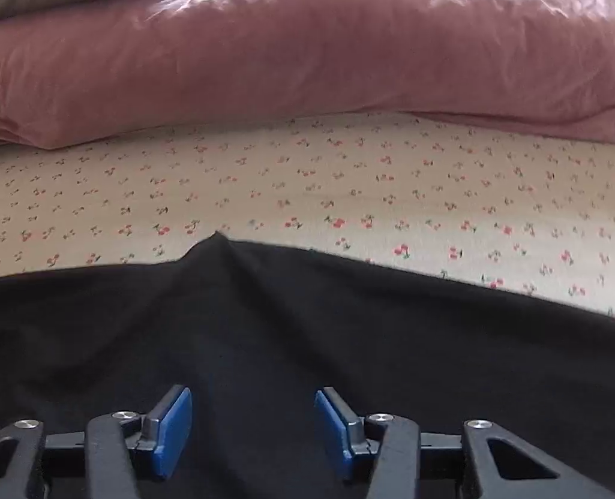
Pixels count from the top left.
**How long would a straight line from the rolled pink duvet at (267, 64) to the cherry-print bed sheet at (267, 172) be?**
Just about 15.1cm.

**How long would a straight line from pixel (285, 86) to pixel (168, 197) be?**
Just about 20.3cm.

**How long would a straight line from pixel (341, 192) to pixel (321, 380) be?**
Just about 18.9cm.

